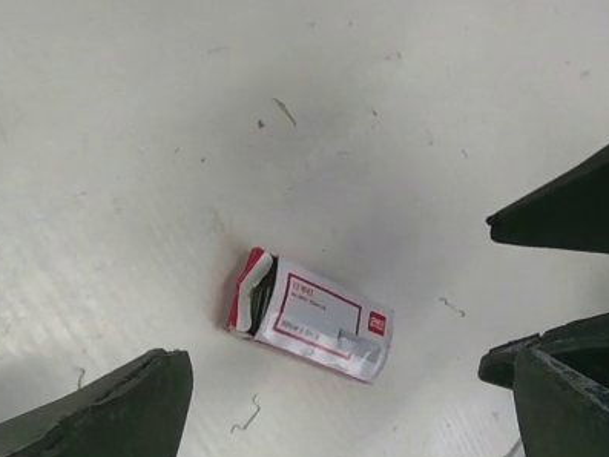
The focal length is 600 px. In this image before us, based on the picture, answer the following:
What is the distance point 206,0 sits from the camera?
275mm

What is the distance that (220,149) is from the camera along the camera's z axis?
266 millimetres

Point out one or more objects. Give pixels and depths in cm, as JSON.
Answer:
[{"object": "box", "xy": [312, 316], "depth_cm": 26.0}]

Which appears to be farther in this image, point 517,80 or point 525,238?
point 517,80

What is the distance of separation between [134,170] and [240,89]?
6.5 cm

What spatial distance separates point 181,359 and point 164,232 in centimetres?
10.5

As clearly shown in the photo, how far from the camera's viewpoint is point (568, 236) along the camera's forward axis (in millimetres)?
239

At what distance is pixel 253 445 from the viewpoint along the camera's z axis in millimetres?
250

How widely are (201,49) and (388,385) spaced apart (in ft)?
0.591

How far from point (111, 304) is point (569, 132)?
35.3 cm

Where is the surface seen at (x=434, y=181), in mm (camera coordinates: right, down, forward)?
(74, -26, 342)

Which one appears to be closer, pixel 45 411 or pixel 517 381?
pixel 45 411

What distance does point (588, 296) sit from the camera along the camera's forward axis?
41.8cm

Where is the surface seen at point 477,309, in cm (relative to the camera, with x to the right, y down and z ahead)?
(10.2, 4.7, 34.6)

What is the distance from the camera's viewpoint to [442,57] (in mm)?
363

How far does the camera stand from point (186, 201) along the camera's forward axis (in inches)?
9.96

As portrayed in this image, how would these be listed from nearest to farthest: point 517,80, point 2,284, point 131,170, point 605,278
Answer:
point 2,284, point 131,170, point 517,80, point 605,278

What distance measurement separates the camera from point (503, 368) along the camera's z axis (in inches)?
7.38
